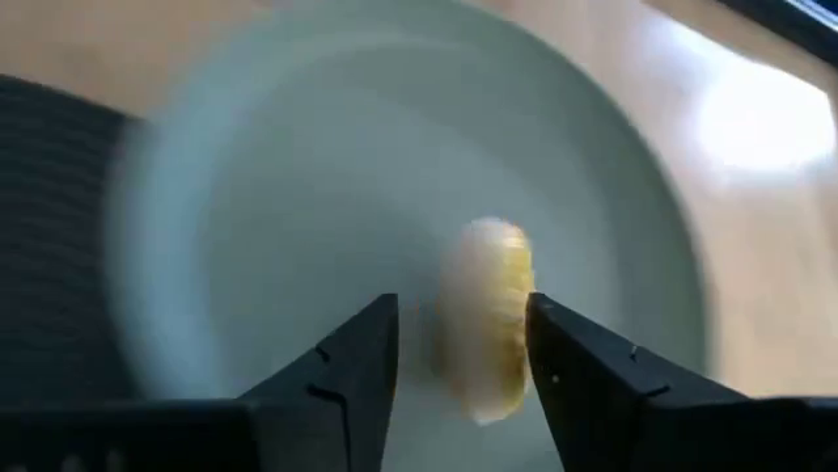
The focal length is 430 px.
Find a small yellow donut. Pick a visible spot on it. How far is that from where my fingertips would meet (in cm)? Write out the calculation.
Where the fingertips would meet: at (463, 310), depth ~ 10.9 cm
Small yellow donut: at (487, 321), depth ~ 10.5 cm
Forward = object depth - fingertip depth = 10.5 - 10.9 = -0.4 cm
Right of the fingertips ~ 0.6 cm
Down from the fingertips ~ 0.2 cm
Distance = sqrt(forward**2 + right**2 + down**2) = sqrt((-0.4)**2 + 0.6**2 + 0.2**2) = 0.7 cm
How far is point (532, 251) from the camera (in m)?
0.16
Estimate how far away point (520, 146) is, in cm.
17.2
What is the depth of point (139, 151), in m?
0.12
